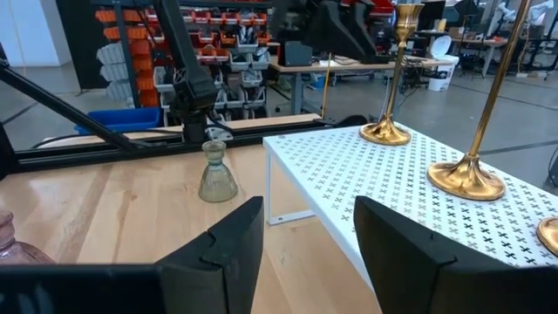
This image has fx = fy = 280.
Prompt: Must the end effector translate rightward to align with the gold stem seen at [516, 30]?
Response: yes

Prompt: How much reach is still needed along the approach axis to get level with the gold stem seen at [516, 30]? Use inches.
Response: 5.6 in

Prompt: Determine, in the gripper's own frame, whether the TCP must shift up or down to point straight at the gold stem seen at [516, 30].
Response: up

